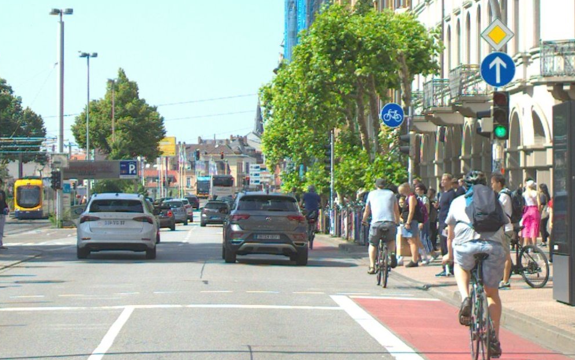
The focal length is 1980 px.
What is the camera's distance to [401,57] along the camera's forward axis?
58540 mm

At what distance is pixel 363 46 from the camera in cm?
5856

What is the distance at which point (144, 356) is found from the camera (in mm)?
17828

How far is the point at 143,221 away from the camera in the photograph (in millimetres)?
42793

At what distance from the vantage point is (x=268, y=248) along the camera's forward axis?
41668 mm

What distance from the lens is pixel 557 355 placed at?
18.9 m

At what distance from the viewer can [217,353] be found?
59.8 ft

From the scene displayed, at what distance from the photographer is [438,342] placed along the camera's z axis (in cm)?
2018

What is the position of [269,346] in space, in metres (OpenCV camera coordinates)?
(-0.17, 1.59, 18.97)

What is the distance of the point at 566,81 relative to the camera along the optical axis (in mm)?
52566

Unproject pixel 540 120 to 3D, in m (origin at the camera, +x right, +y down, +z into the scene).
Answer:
(7.26, -1.70, 57.15)
